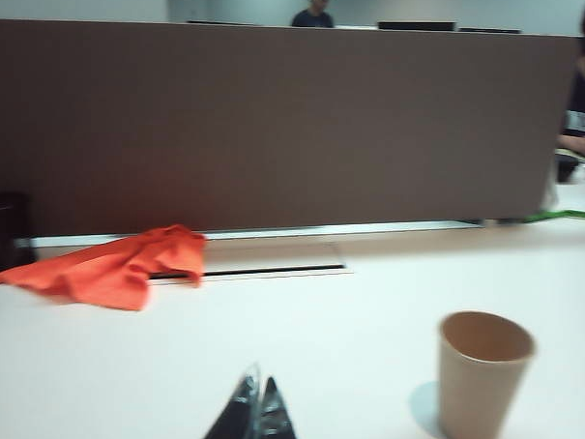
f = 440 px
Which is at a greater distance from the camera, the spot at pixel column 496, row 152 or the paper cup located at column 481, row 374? The spot at pixel column 496, row 152.
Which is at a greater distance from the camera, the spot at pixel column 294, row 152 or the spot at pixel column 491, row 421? The spot at pixel column 294, row 152.
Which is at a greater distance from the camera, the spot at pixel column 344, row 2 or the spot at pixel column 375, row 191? The spot at pixel column 344, row 2.
